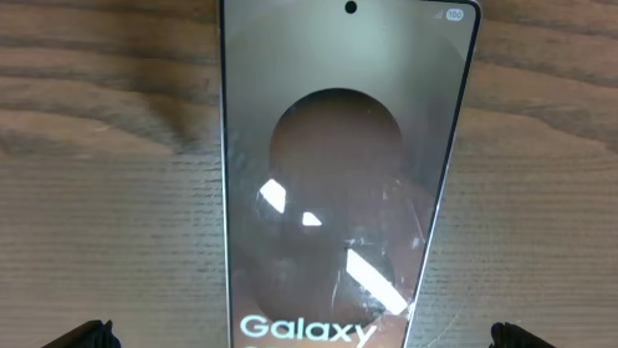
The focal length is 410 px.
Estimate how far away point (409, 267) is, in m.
0.156
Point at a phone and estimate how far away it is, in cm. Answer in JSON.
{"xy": [348, 57], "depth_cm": 12.1}
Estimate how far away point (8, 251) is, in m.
0.159
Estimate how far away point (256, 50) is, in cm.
12.0
